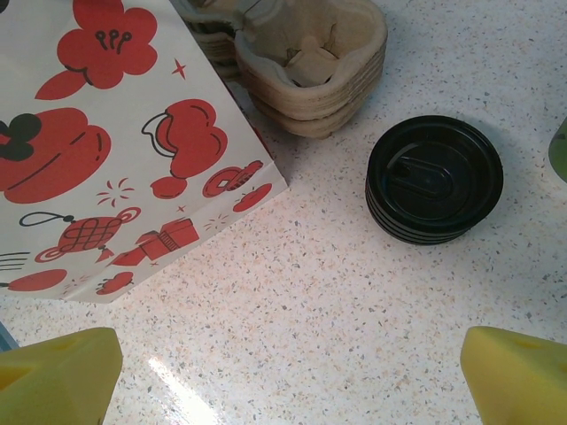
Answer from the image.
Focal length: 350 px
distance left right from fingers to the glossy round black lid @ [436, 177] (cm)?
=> Right 11.0 cm.
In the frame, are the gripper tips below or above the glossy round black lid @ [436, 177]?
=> Below.
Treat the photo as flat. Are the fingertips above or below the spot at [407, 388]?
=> Above.
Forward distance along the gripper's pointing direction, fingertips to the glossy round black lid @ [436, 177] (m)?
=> 0.174 m.
